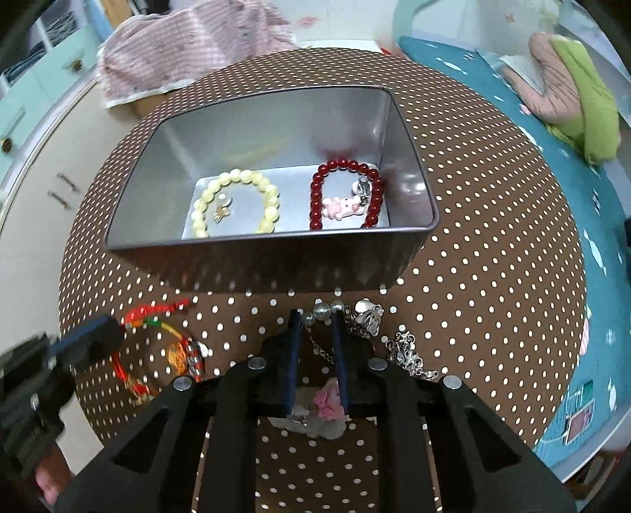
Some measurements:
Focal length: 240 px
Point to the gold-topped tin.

Not in view.

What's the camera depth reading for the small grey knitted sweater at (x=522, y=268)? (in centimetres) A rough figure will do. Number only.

Not in the image.

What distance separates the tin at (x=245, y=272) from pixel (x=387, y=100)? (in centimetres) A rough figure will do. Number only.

12

